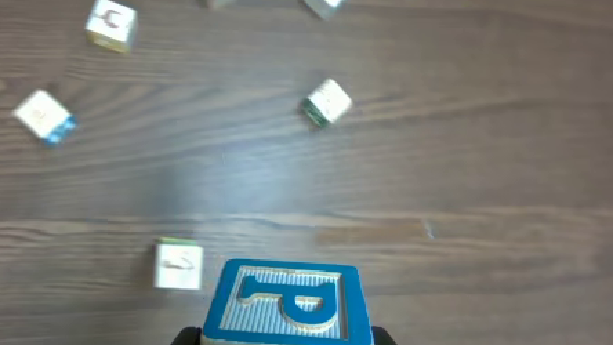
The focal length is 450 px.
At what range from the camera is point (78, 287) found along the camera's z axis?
363 millimetres

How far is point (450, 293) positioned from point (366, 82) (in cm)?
23.2

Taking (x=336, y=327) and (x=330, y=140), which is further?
(x=330, y=140)

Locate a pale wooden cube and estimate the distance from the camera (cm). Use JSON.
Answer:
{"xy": [285, 309], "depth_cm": 8.3}

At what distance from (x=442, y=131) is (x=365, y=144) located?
9.0cm

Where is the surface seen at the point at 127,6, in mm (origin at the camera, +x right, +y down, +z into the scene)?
(-166, -154, 410)

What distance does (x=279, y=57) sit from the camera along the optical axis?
445 millimetres

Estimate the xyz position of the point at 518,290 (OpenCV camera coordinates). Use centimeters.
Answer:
(22.4, 12.6, 48.7)

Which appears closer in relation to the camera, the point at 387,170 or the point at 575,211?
the point at 387,170

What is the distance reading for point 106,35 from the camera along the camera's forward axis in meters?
0.371

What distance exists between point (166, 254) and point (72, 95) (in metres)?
0.185

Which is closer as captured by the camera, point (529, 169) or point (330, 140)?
point (330, 140)

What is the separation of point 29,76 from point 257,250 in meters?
0.253

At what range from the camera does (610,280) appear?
1.716ft

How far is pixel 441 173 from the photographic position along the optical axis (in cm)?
47.9

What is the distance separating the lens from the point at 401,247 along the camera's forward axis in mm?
454

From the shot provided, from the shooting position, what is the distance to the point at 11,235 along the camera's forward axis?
13.91 inches

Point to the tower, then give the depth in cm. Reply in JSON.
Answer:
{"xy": [178, 265], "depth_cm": 30.3}

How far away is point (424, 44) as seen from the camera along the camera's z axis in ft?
1.623
